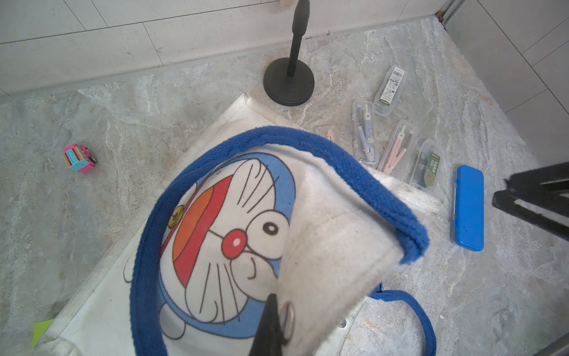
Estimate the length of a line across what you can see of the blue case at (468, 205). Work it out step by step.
Actual span ≈ 15.6 cm
Edge pixels: (468, 166), (468, 249)
Span in the image = 249 − 166 = 83 px
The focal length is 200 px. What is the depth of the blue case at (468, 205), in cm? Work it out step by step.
Depth = focal length × actual span / span in the image = 200 × 15.6 / 83 = 37.6 cm
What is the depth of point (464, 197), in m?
0.386
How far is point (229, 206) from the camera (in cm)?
13.7
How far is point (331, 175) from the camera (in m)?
0.124
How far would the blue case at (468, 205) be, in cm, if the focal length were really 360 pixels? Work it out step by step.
Depth = focal length × actual span / span in the image = 360 × 15.6 / 83 = 67.7 cm
